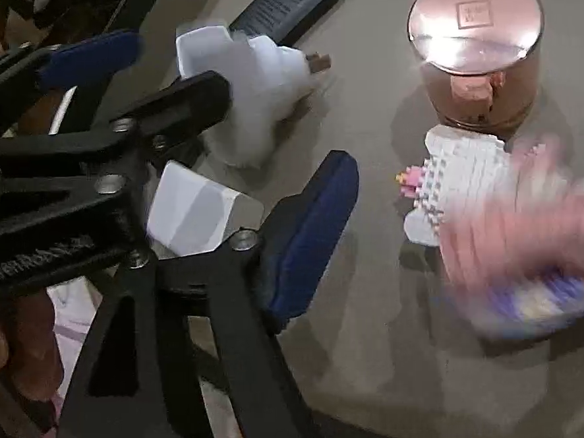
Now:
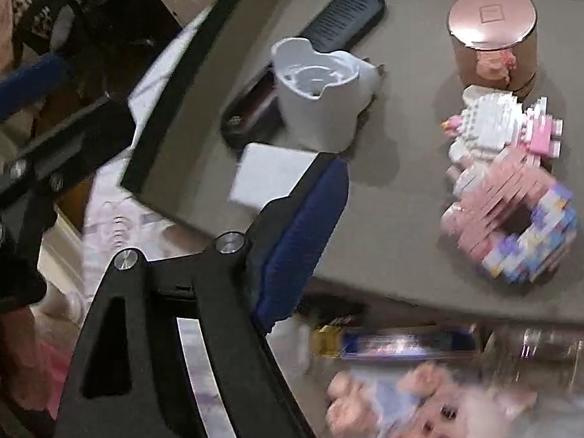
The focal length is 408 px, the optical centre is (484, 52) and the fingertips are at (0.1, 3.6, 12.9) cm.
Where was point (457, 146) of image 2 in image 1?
[417, 216]
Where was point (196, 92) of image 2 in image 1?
[119, 84]
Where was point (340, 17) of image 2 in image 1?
out of view
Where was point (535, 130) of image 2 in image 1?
[528, 184]
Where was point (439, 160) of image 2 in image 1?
[393, 220]
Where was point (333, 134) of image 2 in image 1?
[245, 153]
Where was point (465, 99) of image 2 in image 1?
[429, 146]
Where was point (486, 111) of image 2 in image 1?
[458, 168]
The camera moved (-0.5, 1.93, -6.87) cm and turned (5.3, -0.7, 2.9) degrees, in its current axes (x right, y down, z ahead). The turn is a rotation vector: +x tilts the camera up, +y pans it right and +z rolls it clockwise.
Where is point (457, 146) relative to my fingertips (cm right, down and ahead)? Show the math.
Same point in image 1: (417, 216)
Lens distortion: significant, but it mostly cancels in the depth
Corrected for the turn = (417, 216) rotated by (-5.3, 0.7, -2.9) degrees = (429, 265)
Parallax in y = 265 - 146 = 119 px
Pixels from centre = 265 - 52 = 213 px
Depth = (focal length × move down - pixels from centre × move ahead) / parallax = (408 × 1.93 - 213 × (-6.87)) / 119 = (787.44 - (-1463.31)) / 119 = 2250.75 / 119 = 18.9 cm
Right of the camera = (x - centre x) × depth / focal length = (457 - 484) × 18.9 / 408 = -1.3 cm
Down from the camera = (y - centre y) × depth / focal length = (146 - 52) × 18.9 / 408 = 4.4 cm
Offset = (right, down, depth) - fingertips = (-1.3, 4.4, 18.9) - (0.1, 3.6, 12.9) = (-1.4, 0.8, 6.0) cm
Between the fingers? no
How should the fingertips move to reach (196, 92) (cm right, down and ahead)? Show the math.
Same point in image 1: (119, 84)
Lens distortion: too large to triangulate
Estimated depth ≈ 22.3 cm
Right of the camera ≈ -19.4 cm
Down from the camera ≈ 2.7 cm
Offset = (right, down, depth) - fingertips = (-19.4, 2.7, 22.3) - (0.1, 3.6, 12.9) = (-19.5, -0.9, 9.4) cm
Between the fingers? no
